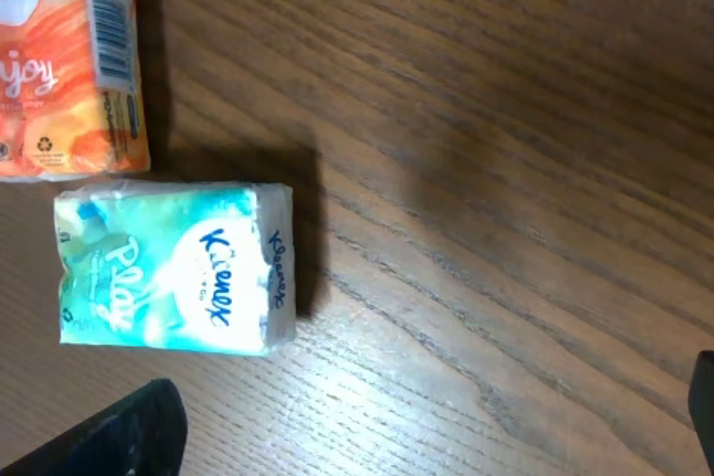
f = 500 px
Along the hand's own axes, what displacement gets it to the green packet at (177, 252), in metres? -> left 0.072; up 0.004; forward 0.057
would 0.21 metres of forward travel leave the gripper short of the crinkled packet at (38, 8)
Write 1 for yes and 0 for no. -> 0
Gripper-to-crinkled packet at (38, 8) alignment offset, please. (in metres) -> left 0.120; up 0.070
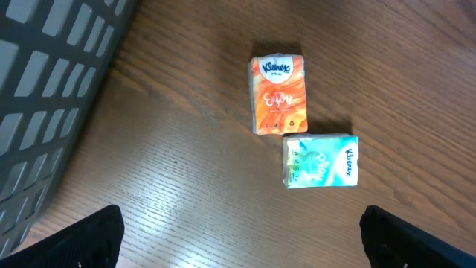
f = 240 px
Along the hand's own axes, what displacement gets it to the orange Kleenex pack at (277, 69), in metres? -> right 0.036; up 0.027; forward 0.162
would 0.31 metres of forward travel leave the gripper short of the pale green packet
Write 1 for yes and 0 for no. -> 0
